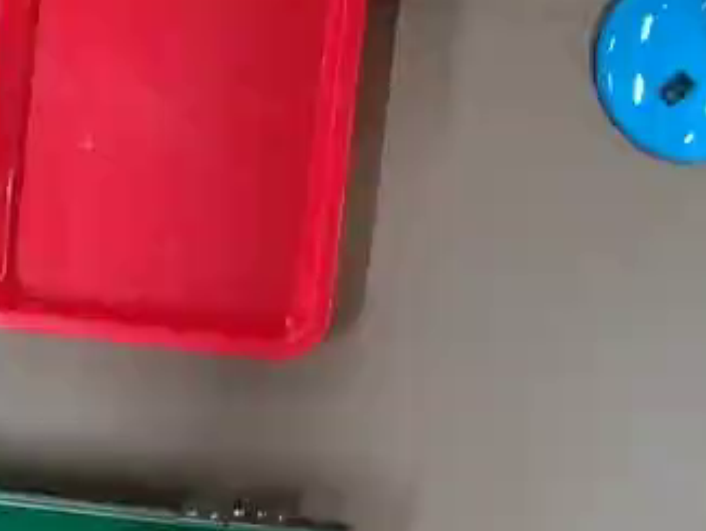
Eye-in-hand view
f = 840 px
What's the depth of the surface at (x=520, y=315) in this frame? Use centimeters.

about 60.9 centimeters

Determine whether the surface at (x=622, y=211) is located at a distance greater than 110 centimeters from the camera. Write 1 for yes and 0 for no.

0

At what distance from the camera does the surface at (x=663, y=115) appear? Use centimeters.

about 59.6 centimeters

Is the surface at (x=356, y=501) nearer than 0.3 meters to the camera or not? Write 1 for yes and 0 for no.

0

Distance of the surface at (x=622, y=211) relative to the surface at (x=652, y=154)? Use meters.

about 0.044 meters

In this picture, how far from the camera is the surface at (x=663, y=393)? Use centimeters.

about 61.2 centimeters

